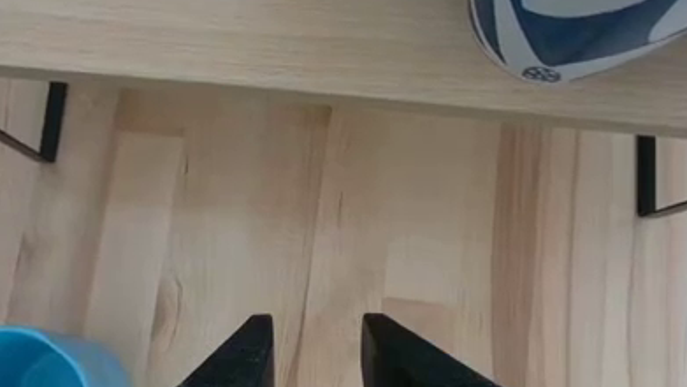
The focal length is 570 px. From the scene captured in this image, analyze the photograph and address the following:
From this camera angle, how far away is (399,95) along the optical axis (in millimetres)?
238

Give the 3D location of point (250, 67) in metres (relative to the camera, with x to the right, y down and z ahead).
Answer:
(-0.037, -0.050, 0.229)

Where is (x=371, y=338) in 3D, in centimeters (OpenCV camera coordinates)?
(0.5, 2.5, 9.7)

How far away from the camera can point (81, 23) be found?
0.737 feet

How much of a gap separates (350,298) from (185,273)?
10.5 cm

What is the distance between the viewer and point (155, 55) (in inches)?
8.86

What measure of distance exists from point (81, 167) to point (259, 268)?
0.432ft

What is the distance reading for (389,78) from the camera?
239mm

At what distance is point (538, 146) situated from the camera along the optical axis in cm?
39.5

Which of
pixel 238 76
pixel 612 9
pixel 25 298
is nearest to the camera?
pixel 612 9

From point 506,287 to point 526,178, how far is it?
7.2 centimetres

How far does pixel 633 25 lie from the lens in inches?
7.54

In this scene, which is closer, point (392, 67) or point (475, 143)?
point (392, 67)

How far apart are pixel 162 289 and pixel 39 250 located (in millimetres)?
82

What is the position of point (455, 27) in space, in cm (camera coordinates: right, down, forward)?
(4.5, -6.8, 24.9)

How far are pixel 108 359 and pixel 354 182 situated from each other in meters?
0.19

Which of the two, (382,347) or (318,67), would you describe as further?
(318,67)

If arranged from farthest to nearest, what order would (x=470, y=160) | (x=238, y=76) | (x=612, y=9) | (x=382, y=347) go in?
(x=470, y=160) > (x=238, y=76) > (x=612, y=9) > (x=382, y=347)

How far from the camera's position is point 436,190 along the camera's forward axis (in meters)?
0.38

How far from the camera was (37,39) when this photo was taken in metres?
0.22

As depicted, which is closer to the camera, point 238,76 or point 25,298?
point 238,76

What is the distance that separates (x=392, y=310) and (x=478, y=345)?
0.06 meters

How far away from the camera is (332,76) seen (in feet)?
0.77
